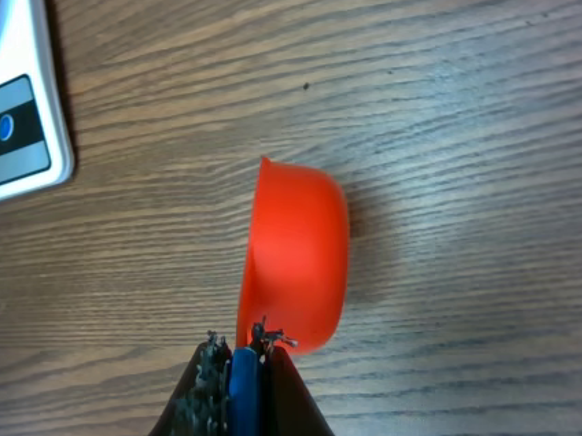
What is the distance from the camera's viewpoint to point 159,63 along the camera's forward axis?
0.23m

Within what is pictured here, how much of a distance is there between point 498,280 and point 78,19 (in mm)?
260

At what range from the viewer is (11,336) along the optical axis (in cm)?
27.6

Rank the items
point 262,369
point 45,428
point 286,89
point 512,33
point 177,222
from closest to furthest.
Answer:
point 262,369, point 512,33, point 286,89, point 177,222, point 45,428

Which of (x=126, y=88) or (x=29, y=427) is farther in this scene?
(x=29, y=427)

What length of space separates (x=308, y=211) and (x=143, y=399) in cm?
17.9

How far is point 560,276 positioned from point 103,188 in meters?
0.23

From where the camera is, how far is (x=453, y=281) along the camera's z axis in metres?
0.19

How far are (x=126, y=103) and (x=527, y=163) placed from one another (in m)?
0.20

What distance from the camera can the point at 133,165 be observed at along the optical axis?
0.788ft

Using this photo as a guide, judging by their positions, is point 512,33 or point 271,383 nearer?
point 271,383

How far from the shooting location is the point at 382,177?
19.8cm

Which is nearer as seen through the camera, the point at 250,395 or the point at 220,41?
the point at 250,395

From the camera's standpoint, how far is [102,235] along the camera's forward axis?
24.9 cm

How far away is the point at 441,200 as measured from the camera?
0.19m

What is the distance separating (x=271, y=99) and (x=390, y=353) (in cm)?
12.8

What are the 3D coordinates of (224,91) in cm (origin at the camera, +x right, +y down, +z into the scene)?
(-3.4, -6.4, 22.1)

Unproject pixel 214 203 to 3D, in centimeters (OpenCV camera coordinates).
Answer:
(-3.9, -0.7, 22.5)

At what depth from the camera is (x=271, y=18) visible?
0.21m

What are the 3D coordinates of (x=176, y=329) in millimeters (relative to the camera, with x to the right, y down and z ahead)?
(-61, 59, 235)

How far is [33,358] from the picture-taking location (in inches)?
10.63

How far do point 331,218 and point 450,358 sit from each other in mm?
103

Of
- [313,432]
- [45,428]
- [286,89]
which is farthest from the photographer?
[45,428]
